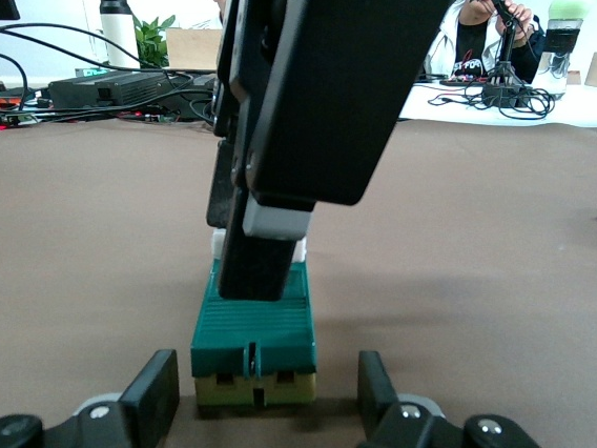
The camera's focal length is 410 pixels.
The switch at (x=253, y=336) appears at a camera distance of 0.143 metres.
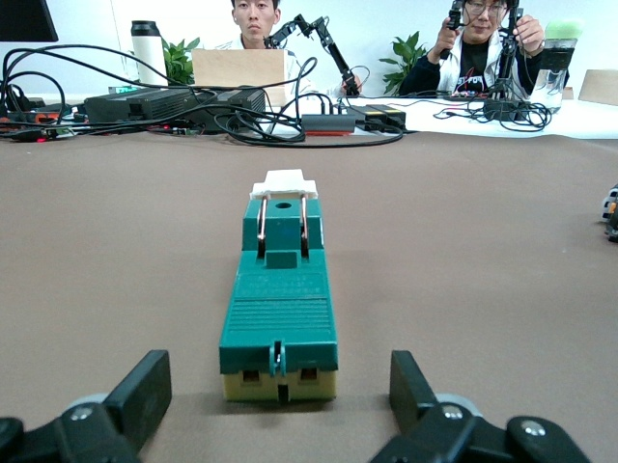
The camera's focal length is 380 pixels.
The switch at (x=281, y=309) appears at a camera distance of 0.152 metres.
